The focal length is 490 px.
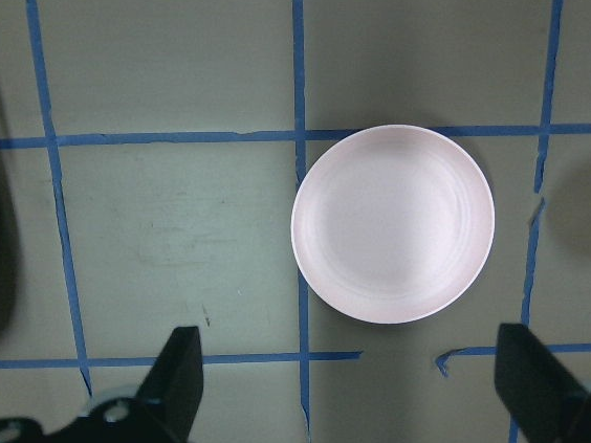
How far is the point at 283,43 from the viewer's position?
456 millimetres

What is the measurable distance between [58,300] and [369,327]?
12.97 inches

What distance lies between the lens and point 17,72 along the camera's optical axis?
0.46 metres

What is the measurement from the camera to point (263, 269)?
20.16 inches

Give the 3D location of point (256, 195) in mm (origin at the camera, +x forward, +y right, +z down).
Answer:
(493, -39, -26)

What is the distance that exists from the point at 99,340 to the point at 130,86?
0.886ft

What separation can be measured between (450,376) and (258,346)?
21.6cm

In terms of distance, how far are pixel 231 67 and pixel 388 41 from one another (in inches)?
5.87

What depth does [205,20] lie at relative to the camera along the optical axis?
1.480ft

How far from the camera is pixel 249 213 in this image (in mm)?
497

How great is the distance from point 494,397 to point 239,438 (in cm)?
29.3

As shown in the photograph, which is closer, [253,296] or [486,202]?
[486,202]

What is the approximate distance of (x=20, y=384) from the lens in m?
0.55

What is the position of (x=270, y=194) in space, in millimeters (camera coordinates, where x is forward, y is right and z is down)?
(492, -25, -27)

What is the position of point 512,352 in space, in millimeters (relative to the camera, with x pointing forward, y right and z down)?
(132, 59, 36)

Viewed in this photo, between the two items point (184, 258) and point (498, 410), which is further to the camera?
point (498, 410)

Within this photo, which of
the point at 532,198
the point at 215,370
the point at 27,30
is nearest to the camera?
the point at 27,30

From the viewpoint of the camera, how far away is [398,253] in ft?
1.65

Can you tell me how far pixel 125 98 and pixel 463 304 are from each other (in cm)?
40.1

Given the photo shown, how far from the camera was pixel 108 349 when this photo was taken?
536 mm

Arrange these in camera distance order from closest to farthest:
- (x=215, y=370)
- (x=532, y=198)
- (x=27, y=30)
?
1. (x=27, y=30)
2. (x=532, y=198)
3. (x=215, y=370)

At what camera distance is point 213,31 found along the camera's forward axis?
454 millimetres
